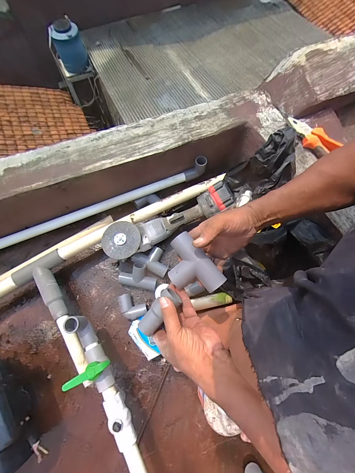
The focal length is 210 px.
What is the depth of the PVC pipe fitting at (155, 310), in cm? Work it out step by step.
Endpoints: (176, 293), (140, 330)
Physical size ≈ 9.4 cm
Size in the image = √((176 − 140)² + (330 − 293)²) = 52 px
Distance = focal length × physical size / size in the image = 210 × 9.4 / 52 = 38.0 cm
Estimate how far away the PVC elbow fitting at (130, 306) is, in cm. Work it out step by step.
Endpoints: (118, 297), (145, 313)
Physical size ≈ 8.4 cm
Size in the image = √((145 − 118)² + (313 − 297)²) = 31 px
Distance = focal length × physical size / size in the image = 210 × 8.4 / 31 = 56.9 cm
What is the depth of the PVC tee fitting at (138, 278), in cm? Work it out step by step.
Endpoints: (118, 274), (158, 283)
Physical size ≈ 10.9 cm
Size in the image = √((158 − 118)² + (283 − 274)²) = 41 px
Distance = focal length × physical size / size in the image = 210 × 10.9 / 41 = 55.8 cm
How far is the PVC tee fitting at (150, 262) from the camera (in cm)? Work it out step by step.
Endpoints: (133, 255), (166, 273)
Physical size ≈ 10.7 cm
Size in the image = √((166 − 133)² + (273 − 255)²) = 38 px
Distance = focal length × physical size / size in the image = 210 × 10.7 / 38 = 59.1 cm
